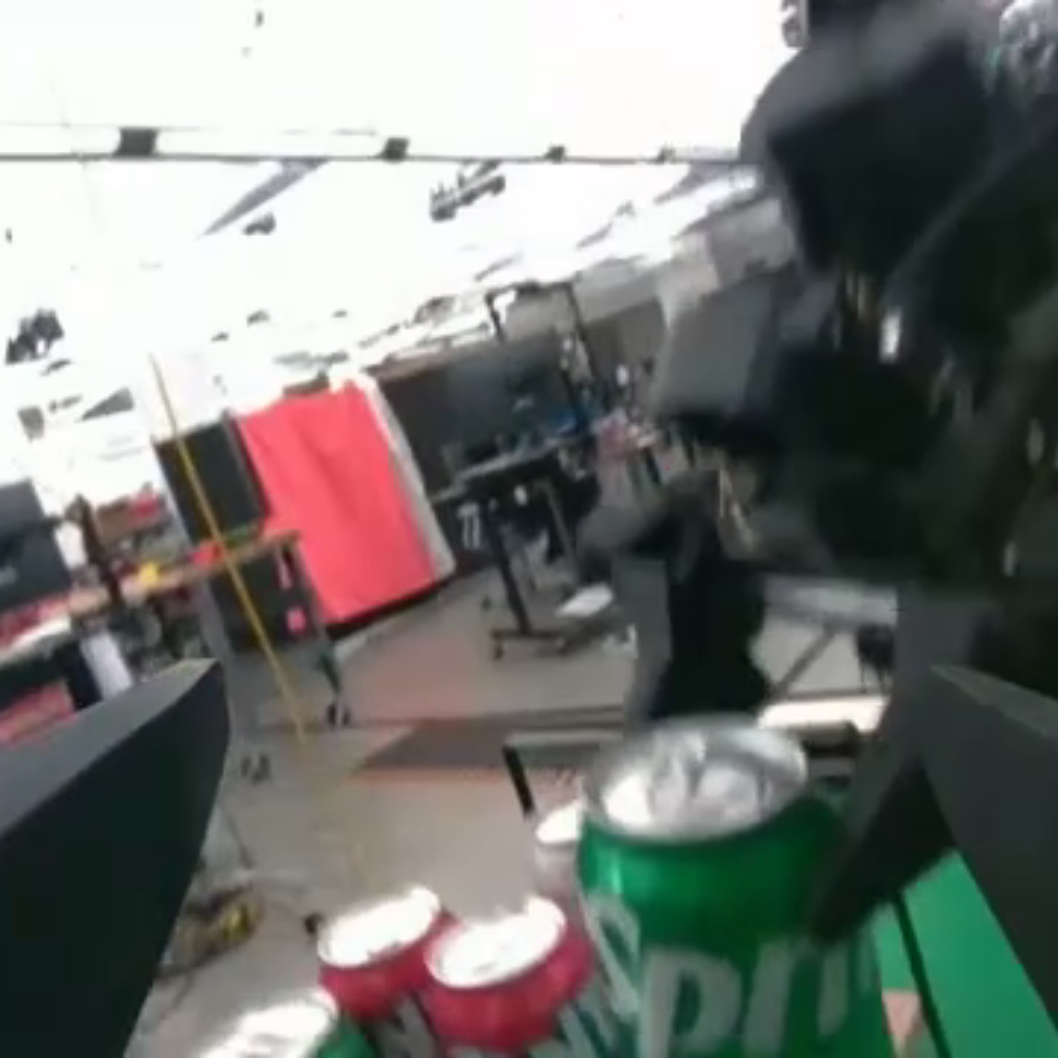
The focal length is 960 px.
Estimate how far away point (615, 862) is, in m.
0.21
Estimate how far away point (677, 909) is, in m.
0.20
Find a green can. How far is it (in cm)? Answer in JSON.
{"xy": [712, 833], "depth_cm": 19.7}
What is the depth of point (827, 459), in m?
0.23
